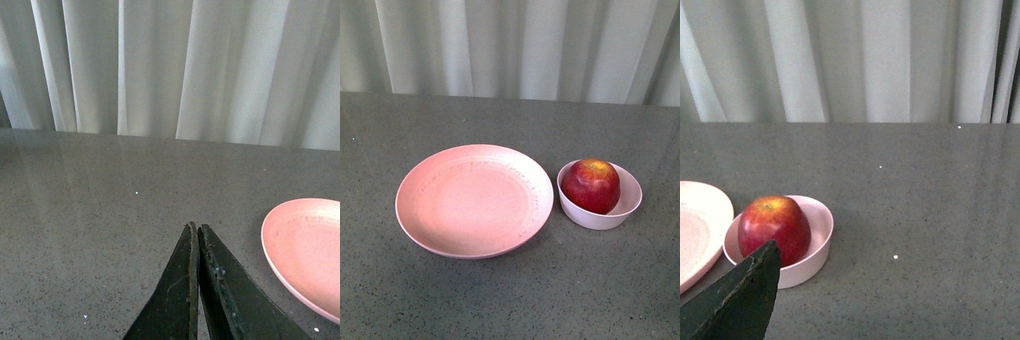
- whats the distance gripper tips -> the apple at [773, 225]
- 28.3 cm
